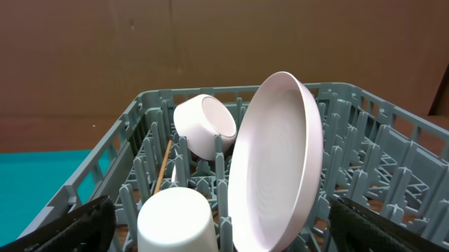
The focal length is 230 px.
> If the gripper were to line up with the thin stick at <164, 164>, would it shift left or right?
Left.
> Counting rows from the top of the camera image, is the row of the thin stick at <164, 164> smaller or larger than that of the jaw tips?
Smaller.
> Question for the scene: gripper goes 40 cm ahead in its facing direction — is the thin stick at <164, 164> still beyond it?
No.
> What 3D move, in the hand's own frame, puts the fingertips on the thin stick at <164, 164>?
10.1 cm to the left / 15.4 cm down / 25.5 cm forward.
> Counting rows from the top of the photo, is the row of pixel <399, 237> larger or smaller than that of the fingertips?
Larger.
